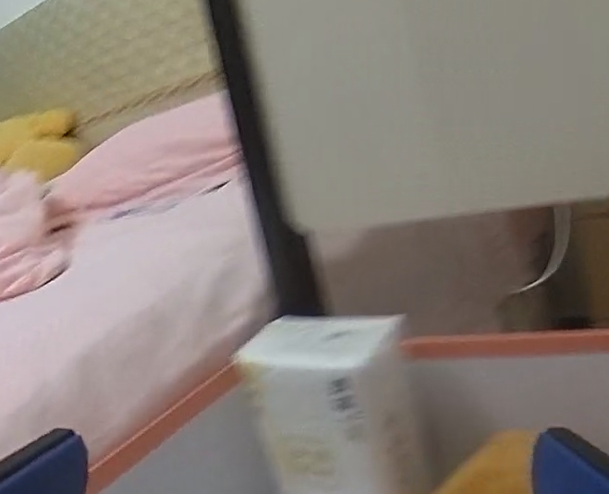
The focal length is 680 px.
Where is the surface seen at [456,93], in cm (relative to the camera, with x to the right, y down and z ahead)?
(9.0, -9.1, 39.4)

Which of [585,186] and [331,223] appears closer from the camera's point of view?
[585,186]

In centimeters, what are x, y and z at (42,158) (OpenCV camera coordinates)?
(-58.6, -20.2, 145.9)

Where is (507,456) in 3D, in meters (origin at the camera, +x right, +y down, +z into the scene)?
(0.104, 0.106, 0.329)

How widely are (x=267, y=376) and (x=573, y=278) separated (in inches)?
25.48

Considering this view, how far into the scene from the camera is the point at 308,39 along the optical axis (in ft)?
1.436

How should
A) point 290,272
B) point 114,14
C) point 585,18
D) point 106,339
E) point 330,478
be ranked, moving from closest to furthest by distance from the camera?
point 585,18 < point 330,478 < point 106,339 < point 290,272 < point 114,14

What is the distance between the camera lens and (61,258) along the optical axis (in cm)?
73.9

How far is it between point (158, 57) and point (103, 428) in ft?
3.810

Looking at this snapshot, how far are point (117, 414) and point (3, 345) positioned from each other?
0.139 metres

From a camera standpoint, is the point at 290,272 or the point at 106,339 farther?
the point at 290,272

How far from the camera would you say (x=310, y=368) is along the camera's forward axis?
0.364 meters

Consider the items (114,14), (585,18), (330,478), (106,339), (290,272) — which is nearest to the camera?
(585,18)

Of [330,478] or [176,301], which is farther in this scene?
[176,301]

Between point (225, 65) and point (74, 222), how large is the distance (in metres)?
0.664

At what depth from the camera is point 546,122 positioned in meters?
0.370

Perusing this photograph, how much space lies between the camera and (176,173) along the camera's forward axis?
992 millimetres

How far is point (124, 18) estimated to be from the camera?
1.426 meters

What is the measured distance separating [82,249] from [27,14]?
3.594 feet

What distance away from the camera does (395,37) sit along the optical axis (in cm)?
40.5

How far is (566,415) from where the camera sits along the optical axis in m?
0.367

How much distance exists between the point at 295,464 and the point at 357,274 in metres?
0.235

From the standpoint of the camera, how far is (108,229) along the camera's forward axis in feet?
2.885
